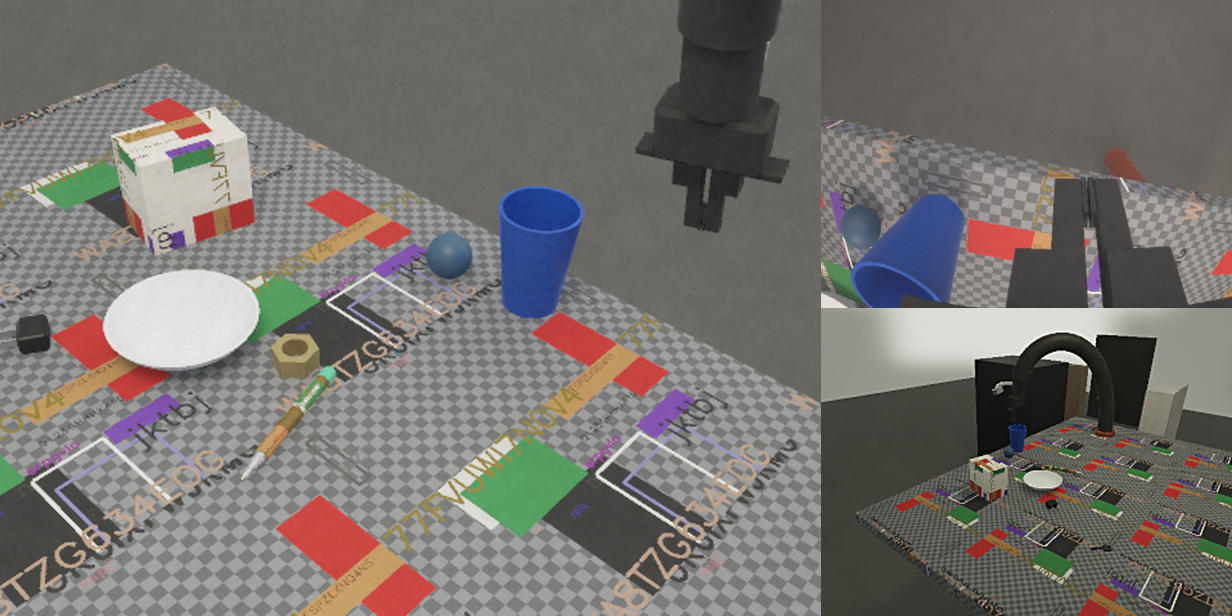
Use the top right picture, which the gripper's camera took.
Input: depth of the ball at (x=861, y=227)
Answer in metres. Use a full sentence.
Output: Relative to the camera, the ball at (x=861, y=227) sits at a depth of 0.196 metres.
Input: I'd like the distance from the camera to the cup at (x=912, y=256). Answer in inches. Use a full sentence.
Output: Relative to the camera, the cup at (x=912, y=256) sits at a depth of 5.5 inches.
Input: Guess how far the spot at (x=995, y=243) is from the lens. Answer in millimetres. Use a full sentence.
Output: The spot at (x=995, y=243) appears at a camera distance of 229 millimetres.
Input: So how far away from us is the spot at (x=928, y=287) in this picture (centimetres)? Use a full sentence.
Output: From the viewpoint of this photo, the spot at (x=928, y=287) is 12.9 centimetres away.
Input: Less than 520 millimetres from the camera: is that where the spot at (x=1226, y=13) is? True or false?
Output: false
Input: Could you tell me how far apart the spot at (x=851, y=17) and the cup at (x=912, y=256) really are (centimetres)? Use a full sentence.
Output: The distance separating the spot at (x=851, y=17) and the cup at (x=912, y=256) is roughly 112.3 centimetres.
